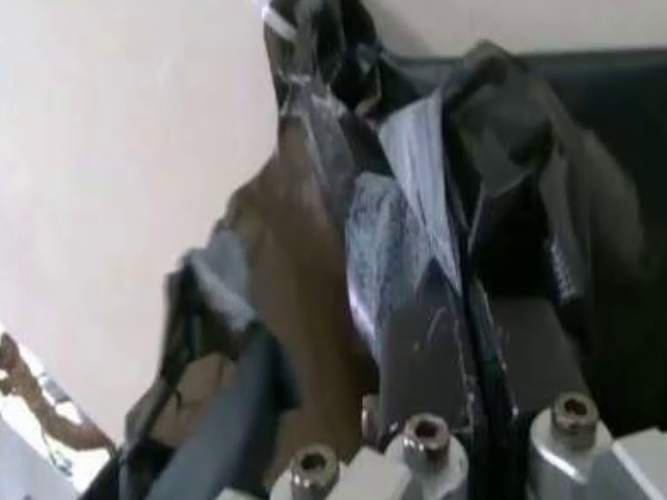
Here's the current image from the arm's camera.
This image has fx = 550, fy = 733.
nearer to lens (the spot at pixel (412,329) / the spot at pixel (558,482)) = spot at pixel (558,482)
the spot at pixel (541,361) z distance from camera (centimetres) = 10.3
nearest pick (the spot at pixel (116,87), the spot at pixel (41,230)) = spot at pixel (116,87)
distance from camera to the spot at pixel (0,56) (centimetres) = 46.7
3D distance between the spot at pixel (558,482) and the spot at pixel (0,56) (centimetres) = 50.3
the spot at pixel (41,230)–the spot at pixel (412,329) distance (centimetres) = 52.1
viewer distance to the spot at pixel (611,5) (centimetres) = 25.7
